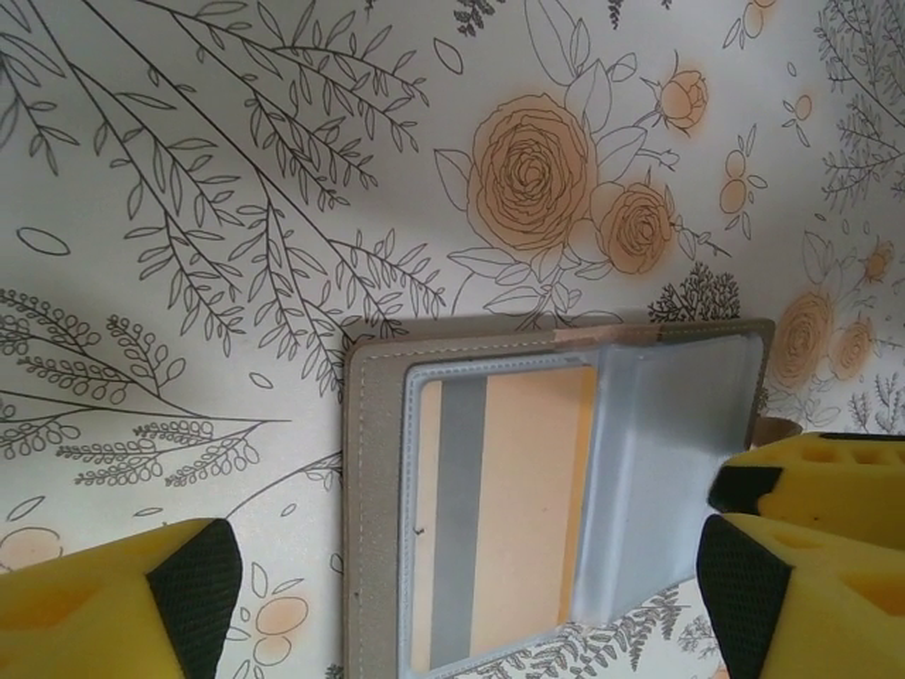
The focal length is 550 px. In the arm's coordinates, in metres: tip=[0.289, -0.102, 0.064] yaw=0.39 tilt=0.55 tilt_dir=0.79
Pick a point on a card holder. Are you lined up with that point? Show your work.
Card holder: at (529, 473)
Going straight down, the gripper lands at: (370, 441)
Error right in the picture ≈ 0.045 m
Error up in the picture ≈ -0.019 m
Picture right, in the arm's axes = (cos(yaw), sin(yaw)) = (cos(0.39), sin(0.39)) = (0.925, 0.380)
Picture up, in the arm's axes = (-sin(yaw), cos(yaw)) = (-0.380, 0.925)
Move = error right · picture right + error up · picture up = 0.045 · (0.925, 0.380) + (-0.019) · (-0.380, 0.925) = (0.049, 0.000) m
Goal = tip + move = (0.289, -0.102) + (0.049, 0.000) = (0.338, -0.102) m
Distance to move = √(0.049² + 0.000²) = 0.049 m
Lined up (within 0.02 m)? 0.049 ≥ 0.02, so no
